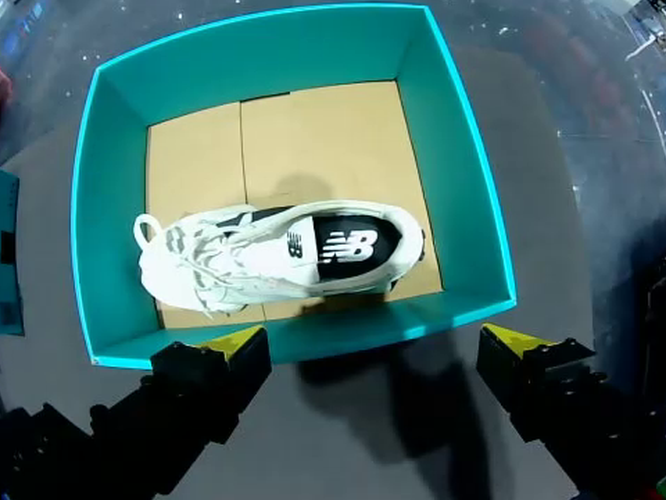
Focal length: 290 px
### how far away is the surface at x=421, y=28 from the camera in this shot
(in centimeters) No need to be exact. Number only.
23

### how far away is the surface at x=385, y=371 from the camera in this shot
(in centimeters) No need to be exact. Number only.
33

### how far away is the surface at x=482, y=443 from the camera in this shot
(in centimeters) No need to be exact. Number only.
32

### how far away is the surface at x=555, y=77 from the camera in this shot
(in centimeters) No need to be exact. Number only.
120

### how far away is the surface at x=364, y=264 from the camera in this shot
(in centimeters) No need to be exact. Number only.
28

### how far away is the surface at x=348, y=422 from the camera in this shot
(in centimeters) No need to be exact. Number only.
32

